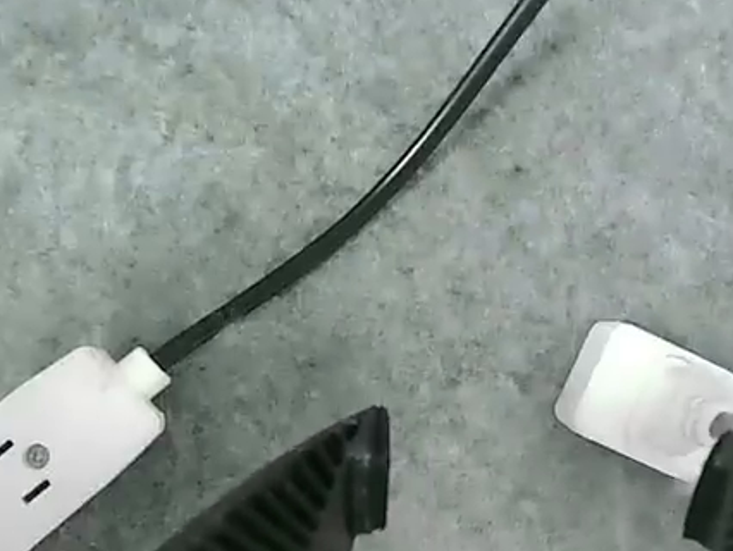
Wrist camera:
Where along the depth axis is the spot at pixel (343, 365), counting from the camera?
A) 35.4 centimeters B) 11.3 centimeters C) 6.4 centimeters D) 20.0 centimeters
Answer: D)
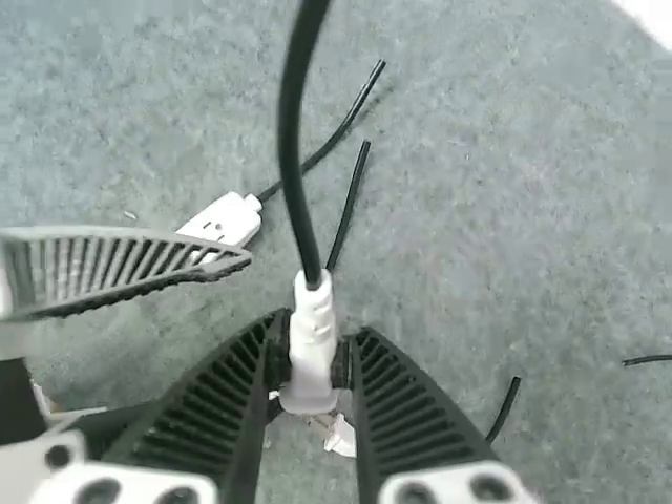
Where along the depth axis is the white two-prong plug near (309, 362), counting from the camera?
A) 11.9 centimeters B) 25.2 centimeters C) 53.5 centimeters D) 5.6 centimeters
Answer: A)
